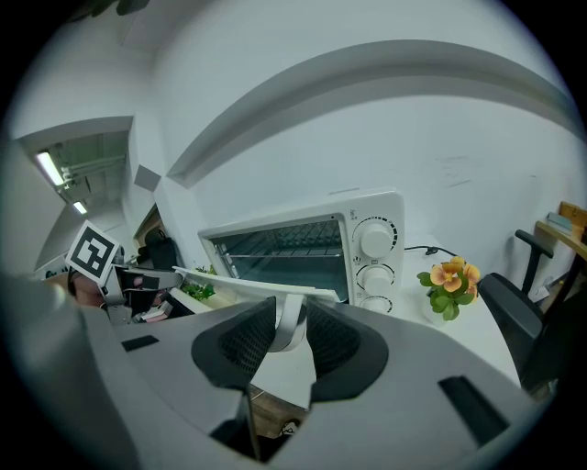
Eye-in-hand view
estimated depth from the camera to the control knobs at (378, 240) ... 14 centimeters.
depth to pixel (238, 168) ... 71 centimeters.
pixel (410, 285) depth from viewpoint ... 29 centimeters.
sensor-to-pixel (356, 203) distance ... 15 centimeters.
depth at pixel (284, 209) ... 19 centimeters.
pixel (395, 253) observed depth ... 15 centimeters.
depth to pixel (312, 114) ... 48 centimeters.
